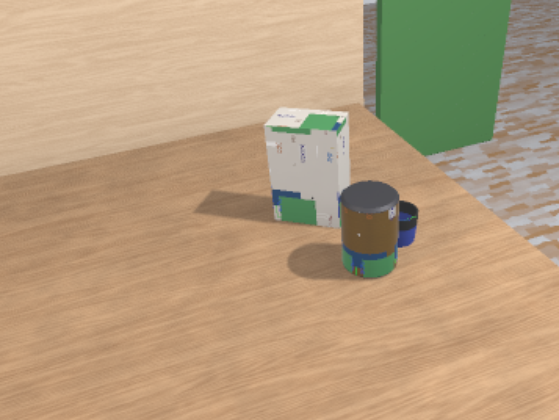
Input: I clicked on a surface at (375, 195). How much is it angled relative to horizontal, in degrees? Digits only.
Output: 0
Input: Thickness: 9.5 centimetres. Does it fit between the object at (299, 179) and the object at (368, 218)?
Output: no
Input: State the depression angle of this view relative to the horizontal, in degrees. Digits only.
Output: 33
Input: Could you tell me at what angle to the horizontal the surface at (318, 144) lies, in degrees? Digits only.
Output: 90
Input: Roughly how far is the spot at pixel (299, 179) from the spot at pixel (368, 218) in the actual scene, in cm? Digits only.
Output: 16.3
